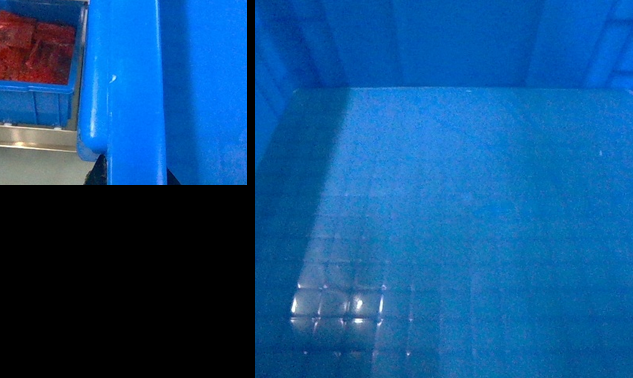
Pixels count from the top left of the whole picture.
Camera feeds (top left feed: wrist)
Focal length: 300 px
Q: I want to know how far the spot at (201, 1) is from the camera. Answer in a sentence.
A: The distance from the camera to the spot at (201, 1) is 28.5 centimetres.
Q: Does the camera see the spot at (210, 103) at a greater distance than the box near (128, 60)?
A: Yes.
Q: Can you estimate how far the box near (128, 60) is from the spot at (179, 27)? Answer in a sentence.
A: The estimated distance from the box near (128, 60) to the spot at (179, 27) is 20.9 centimetres.
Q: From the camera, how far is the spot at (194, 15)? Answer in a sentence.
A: Relative to the camera, the spot at (194, 15) sits at a depth of 28.0 centimetres.
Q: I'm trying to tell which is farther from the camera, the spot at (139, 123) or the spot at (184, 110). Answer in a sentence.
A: Of the spot at (139, 123) and the spot at (184, 110), the more remote from the camera is the spot at (184, 110).
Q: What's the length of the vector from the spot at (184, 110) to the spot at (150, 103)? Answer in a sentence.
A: From the spot at (184, 110) to the spot at (150, 103) it is 18.1 centimetres.
